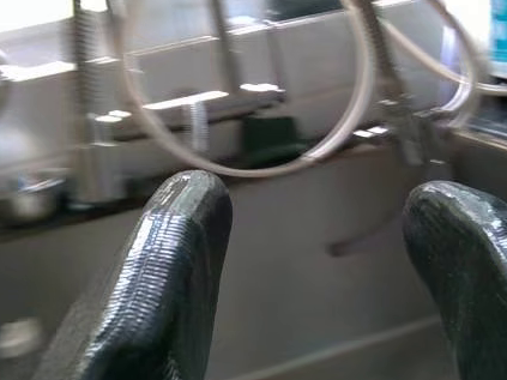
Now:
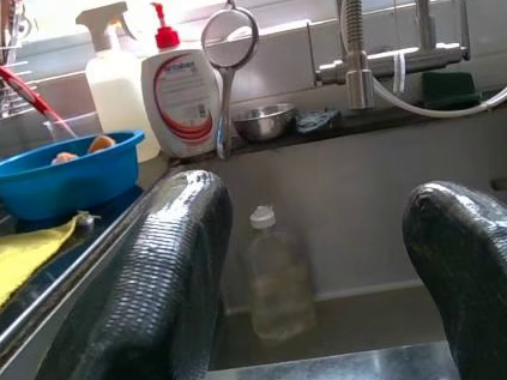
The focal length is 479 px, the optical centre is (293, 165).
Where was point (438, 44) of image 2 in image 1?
[245, 87]
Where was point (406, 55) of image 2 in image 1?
[206, 102]
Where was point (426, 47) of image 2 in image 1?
[232, 90]
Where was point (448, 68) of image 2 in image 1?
[266, 113]
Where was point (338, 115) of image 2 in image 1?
[130, 181]
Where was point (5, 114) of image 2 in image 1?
out of view
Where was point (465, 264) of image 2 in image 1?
on the gripper
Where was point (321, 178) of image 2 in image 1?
hidden
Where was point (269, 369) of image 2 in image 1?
out of view
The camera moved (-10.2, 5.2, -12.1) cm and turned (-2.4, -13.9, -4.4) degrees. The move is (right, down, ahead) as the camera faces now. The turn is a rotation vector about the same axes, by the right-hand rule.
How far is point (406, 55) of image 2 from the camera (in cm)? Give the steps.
Match in image 1: (206, 102)
Lens distortion: small
Without the rotation = (206, 102) rotated by (2.4, 13.9, 4.4) degrees = (329, 80)
Parallax in x = 329 − 406 = -77 px
Pixels from centre = 329 − 293 = 36 px
Depth = (focal length × move right − pixels from centre × move ahead) / parallax = (479 × (-10.2) − 36 × (-12.1)) / (-77) = (-4885.8 − (-435.6)) / (-77) = -4450.2 / (-77) = 57.8 cm
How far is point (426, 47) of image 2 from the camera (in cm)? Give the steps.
Match in image 1: (232, 90)
Lens distortion: small
Without the rotation = (232, 90) rotated by (2.4, 13.9, 4.4) degrees = (355, 69)
Parallax in x = 355 − 426 = -71 px
Pixels from centre = 355 − 293 = 62 px
Depth = (focal length × move right − pixels from centre × move ahead) / parallax = (479 × (-10.2) − 62 × (-12.1)) / (-71) = (-4885.8 − (-750.2)) / (-71) = -4135.6 / (-71) = 58.2 cm
